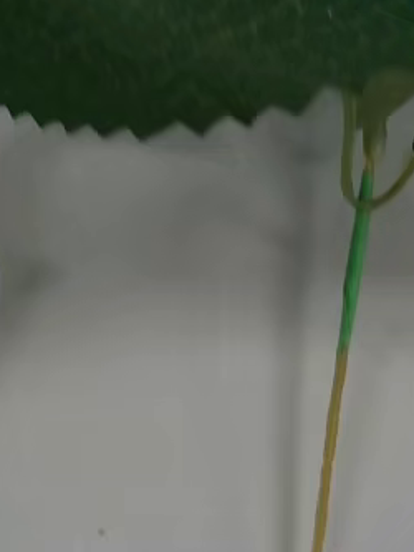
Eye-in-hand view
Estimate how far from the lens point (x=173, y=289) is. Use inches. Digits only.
6.6
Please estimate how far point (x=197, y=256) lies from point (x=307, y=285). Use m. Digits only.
0.029
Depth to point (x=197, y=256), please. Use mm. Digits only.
168
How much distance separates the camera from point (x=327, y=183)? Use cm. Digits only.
16.6
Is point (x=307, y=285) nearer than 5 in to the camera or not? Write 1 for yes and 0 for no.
0
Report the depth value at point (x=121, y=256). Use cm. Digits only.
16.9
